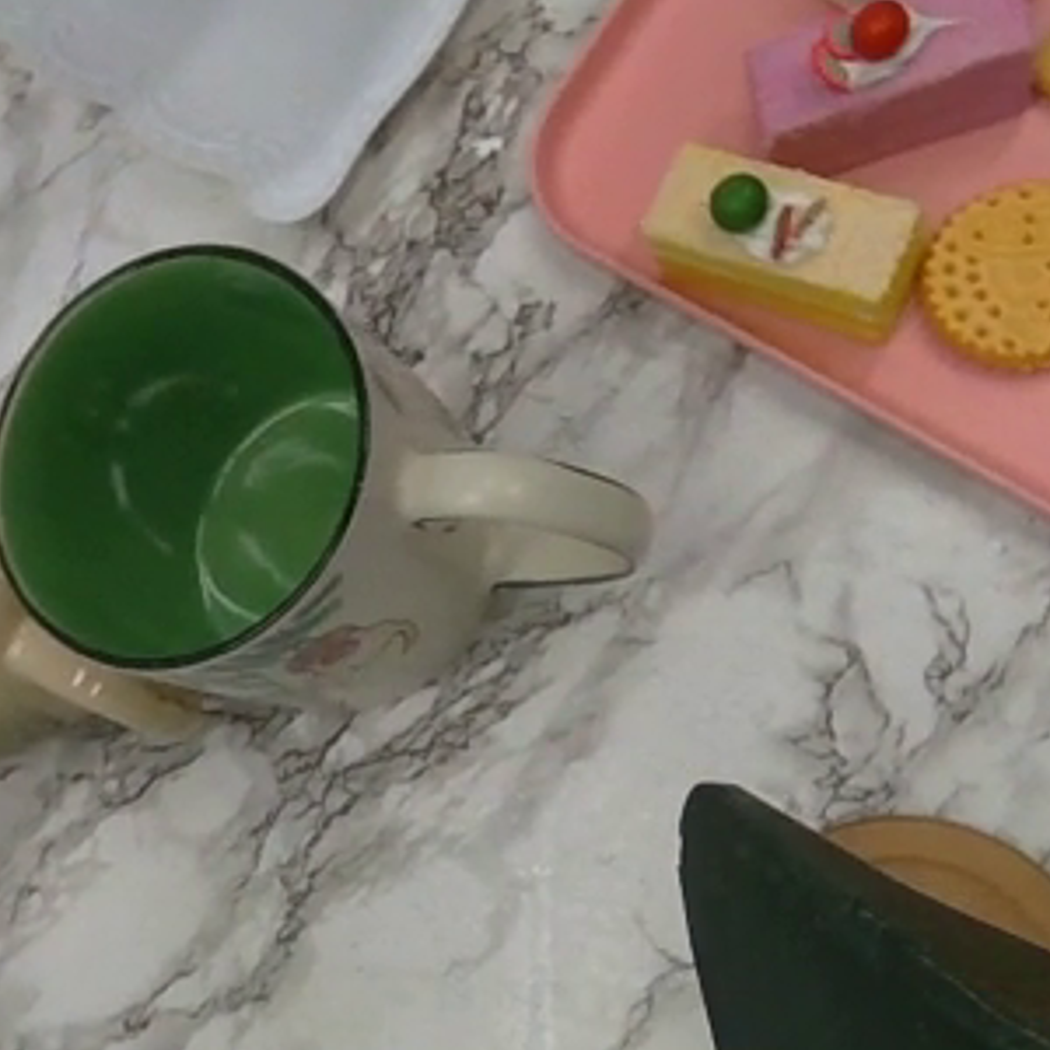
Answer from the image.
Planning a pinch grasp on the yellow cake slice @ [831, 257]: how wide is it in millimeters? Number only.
34
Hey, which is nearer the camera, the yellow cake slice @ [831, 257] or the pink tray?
yellow cake slice
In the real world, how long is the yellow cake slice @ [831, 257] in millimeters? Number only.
66
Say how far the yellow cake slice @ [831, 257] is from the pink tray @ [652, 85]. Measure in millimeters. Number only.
93
